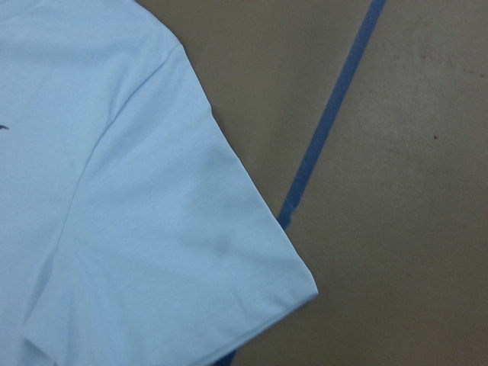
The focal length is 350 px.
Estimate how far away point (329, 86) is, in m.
0.27
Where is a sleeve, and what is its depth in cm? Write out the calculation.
Position in the image: (177, 264)
Opposite edges: (43, 289), (247, 174)
Span in the image = sqrt((247 - 43)^2 + (289 - 174)^2) = 234 px
Real span: about 17.3 cm
Distance = focal length * real span / span in the image = 350 * 17.3 / 234 = 25.9 cm
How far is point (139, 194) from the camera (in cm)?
27.1
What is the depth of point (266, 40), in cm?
28.9
